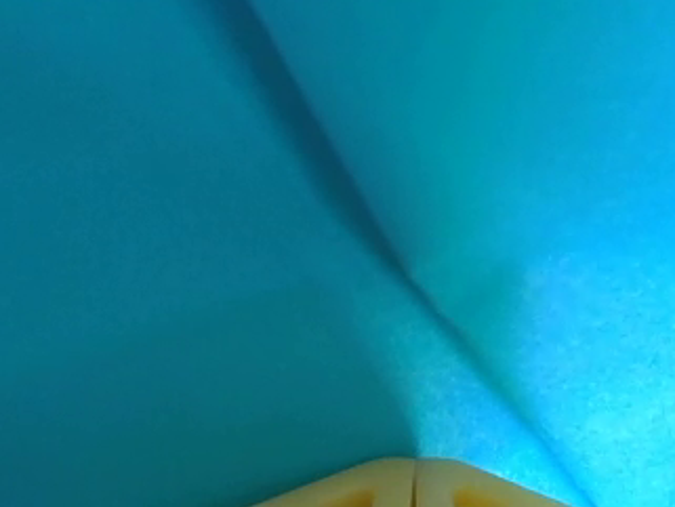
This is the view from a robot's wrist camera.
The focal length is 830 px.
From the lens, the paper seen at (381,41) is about 7.9 centimetres away.
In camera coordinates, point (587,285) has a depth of 9.9 centimetres.
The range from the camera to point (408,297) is 8.9 centimetres.
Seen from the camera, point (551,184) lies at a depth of 9.3 centimetres.
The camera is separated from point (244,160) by 7.6 centimetres.
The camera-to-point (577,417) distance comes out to 10.4 centimetres.
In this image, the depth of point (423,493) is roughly 8.1 centimetres.
